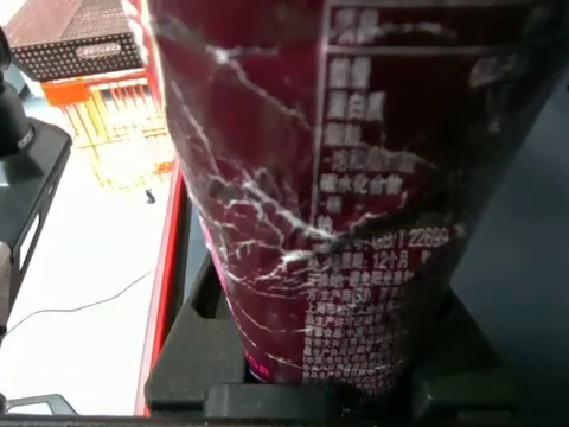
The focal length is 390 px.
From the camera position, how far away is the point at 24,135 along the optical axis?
0.465 meters

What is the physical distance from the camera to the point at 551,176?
10.77 inches

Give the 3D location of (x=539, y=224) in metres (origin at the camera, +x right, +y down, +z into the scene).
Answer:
(0.161, 0.007, 0.243)

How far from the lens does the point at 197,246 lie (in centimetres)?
23.7

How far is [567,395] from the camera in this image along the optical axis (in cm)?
17.3

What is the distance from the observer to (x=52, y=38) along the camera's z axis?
26.68 inches

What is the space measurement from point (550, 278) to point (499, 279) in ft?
0.092

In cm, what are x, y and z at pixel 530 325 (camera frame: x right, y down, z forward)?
(12.6, 5.7, 19.7)

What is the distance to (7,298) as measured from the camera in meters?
0.371

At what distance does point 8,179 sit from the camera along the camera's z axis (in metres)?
0.436

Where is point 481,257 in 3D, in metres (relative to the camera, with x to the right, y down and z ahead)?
(0.116, 0.026, 0.227)

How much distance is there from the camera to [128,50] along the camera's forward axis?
27.41 inches

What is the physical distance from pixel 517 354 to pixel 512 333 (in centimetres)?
1.1

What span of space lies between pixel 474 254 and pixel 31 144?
50.3cm

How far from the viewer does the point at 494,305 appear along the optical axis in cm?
20.6

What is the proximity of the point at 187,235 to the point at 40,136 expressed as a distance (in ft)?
1.199

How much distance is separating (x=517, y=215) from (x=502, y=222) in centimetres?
1.3
